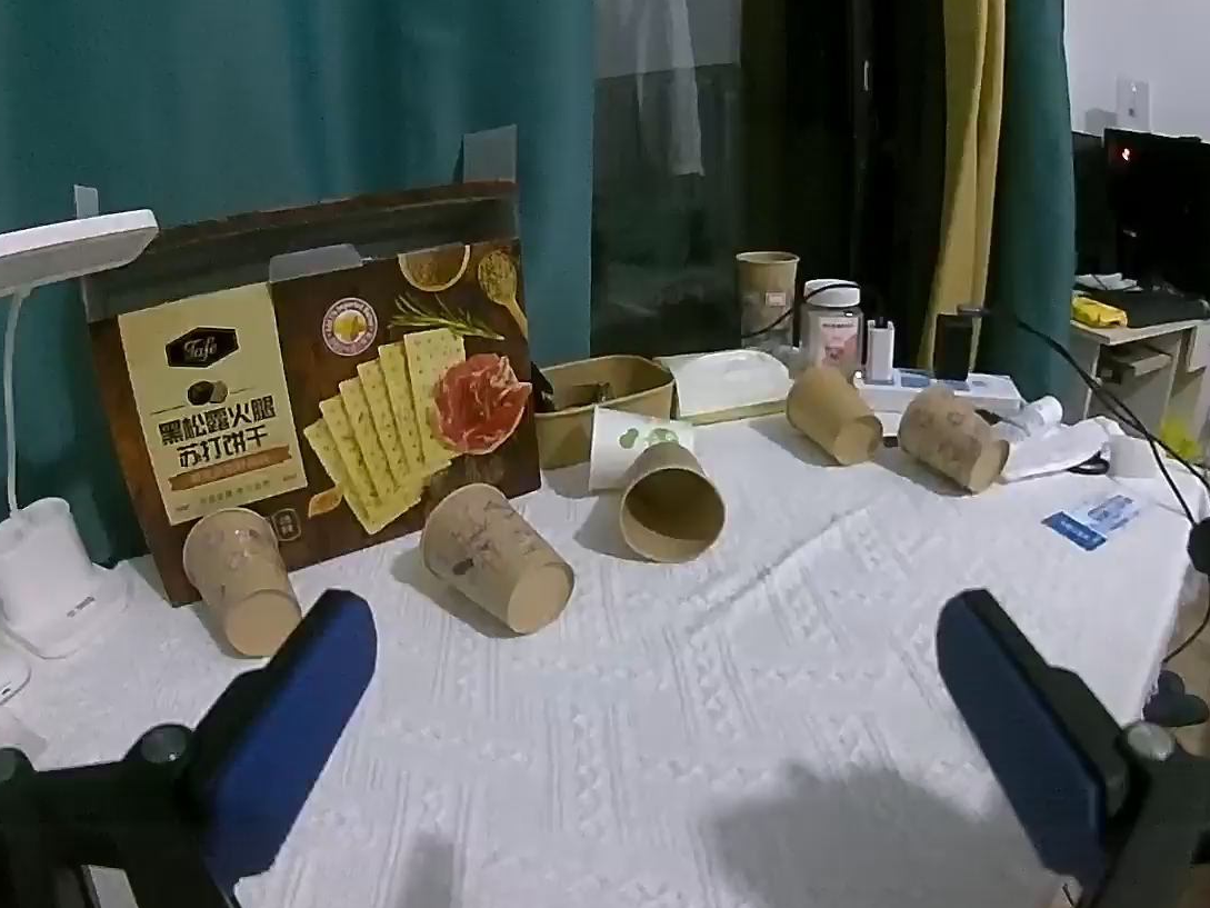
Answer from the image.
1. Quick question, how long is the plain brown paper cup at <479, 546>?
Around 4.1 inches.
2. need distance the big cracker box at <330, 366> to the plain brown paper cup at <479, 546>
Around 6.6 inches.
